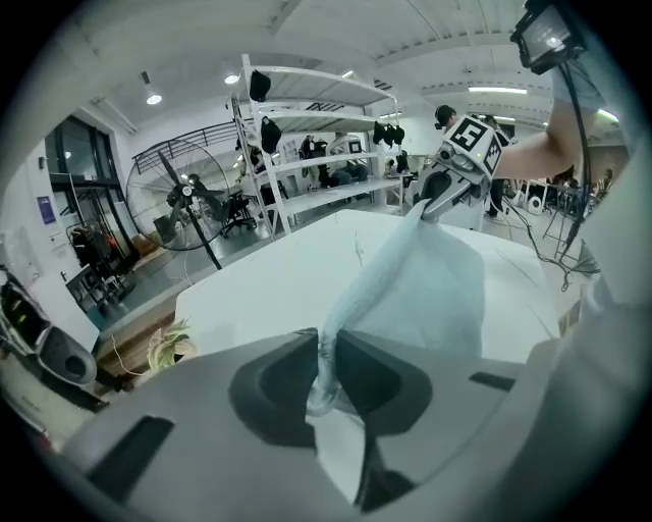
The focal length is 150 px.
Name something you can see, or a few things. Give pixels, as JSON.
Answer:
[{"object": "towel", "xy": [420, 291]}]

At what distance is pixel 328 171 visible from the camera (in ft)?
8.184

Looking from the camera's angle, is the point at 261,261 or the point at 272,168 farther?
the point at 272,168

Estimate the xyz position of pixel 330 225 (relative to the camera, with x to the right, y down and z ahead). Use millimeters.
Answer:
(18, -112, 538)

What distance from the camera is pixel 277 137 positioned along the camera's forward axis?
89.9cm

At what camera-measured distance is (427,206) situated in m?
0.233

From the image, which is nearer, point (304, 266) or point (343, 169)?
point (304, 266)

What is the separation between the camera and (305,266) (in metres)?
0.351

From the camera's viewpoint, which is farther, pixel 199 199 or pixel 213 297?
pixel 199 199

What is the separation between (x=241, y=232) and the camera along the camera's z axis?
2290 mm

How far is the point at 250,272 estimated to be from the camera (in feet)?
1.207

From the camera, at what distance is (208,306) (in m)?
0.279

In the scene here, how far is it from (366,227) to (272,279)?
0.322 metres

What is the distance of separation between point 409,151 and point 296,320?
641.0 centimetres

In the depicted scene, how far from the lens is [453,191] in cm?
19.9

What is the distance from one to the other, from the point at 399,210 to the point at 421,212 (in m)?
2.478

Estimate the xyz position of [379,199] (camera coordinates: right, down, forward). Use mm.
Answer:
(1002, -1080, 2677)

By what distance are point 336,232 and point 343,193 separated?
1.244 m
